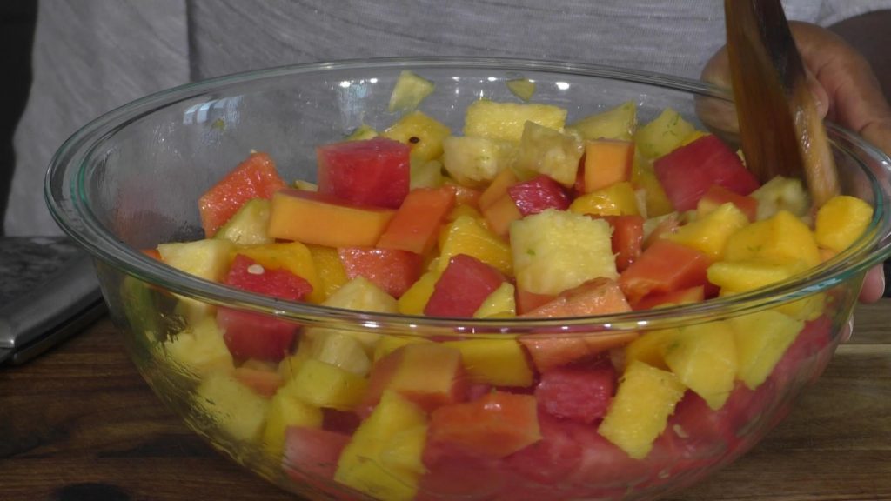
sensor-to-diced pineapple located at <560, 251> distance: 44.1 centimetres
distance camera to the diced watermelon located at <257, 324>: 39.4 centimetres
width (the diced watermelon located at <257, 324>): 2.5 centimetres
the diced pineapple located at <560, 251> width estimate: 3.0 centimetres
